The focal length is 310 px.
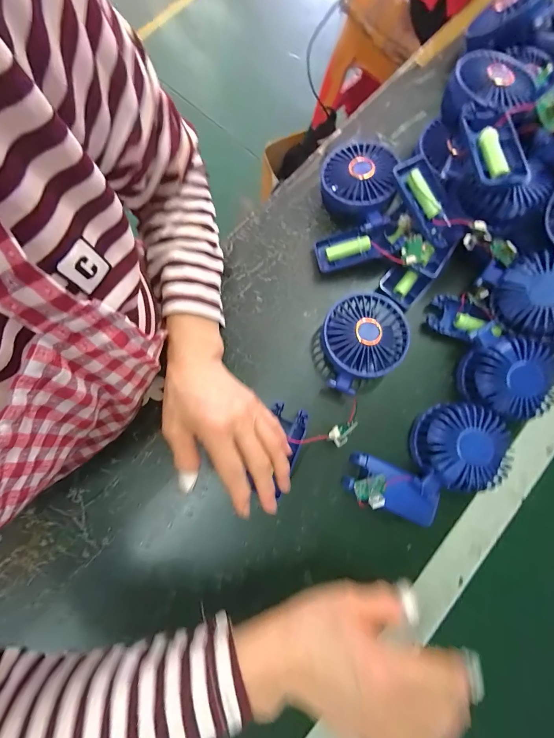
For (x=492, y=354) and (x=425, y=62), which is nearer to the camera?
(x=492, y=354)

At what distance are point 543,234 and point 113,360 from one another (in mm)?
411

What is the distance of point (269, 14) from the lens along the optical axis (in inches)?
51.72

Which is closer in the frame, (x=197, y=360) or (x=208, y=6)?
(x=197, y=360)

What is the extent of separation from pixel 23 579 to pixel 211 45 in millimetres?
2044

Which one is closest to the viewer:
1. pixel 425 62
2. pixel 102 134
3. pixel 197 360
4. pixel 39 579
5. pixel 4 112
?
pixel 4 112

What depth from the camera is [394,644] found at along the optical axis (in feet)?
0.653

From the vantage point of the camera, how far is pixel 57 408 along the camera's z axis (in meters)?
0.196

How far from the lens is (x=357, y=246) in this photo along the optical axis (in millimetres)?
349

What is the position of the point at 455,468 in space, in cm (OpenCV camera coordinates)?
(16.7, 9.3, 28.5)

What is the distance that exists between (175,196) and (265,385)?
19.9 cm

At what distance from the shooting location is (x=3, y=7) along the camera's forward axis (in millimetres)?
113

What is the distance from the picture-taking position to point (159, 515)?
12.17 inches

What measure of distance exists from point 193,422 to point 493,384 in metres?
0.288

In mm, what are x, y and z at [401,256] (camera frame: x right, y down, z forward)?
(137, -125, 337)

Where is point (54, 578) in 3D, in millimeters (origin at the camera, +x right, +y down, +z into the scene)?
(-215, 203, 295)

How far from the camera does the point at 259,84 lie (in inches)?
55.54

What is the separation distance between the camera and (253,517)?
315 mm

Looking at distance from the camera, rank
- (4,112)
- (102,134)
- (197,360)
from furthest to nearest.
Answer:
(197,360)
(102,134)
(4,112)

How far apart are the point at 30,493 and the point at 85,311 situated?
0.136 metres

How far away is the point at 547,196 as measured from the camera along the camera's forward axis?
295 millimetres

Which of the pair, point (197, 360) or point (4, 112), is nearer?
point (4, 112)

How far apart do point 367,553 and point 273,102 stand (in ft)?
5.848
